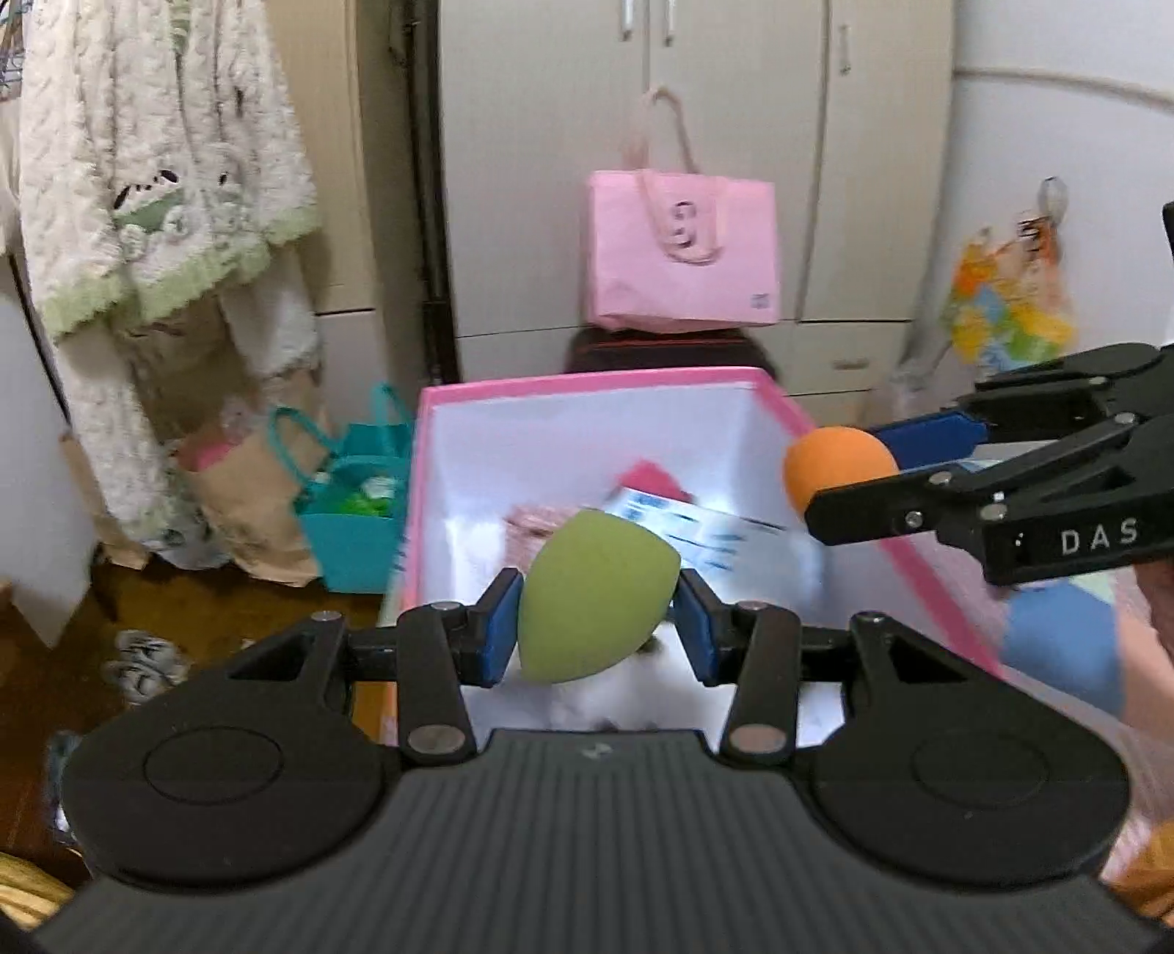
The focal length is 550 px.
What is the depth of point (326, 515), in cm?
77.7
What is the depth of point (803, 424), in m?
0.28
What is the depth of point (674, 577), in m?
0.14
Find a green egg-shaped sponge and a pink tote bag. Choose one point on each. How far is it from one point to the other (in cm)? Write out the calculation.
Green egg-shaped sponge: pixel (601, 584), depth ≈ 13.7 cm
Pink tote bag: pixel (682, 253), depth ≈ 83.9 cm
Offset across the image ≈ 38.3 cm
Depth offset = 83.9 − 13.7 = 70.2 cm
Straight-line distance = √(offset across the image² + depth offset²) = √(38.3² + 70.2²) = 80.0 cm
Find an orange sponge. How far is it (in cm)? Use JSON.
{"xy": [825, 459], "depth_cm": 16.8}
